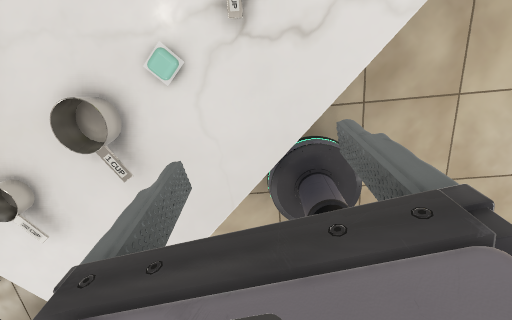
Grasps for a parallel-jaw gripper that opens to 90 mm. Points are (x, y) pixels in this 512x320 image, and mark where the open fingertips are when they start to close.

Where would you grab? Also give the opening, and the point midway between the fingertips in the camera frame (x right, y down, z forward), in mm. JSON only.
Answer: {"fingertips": [[88, 156], [94, 134]], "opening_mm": 41, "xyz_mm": [-264, -23, 418]}

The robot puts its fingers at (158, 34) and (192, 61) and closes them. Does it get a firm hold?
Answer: No

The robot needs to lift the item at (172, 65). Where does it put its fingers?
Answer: [[146, 50], [182, 79]]

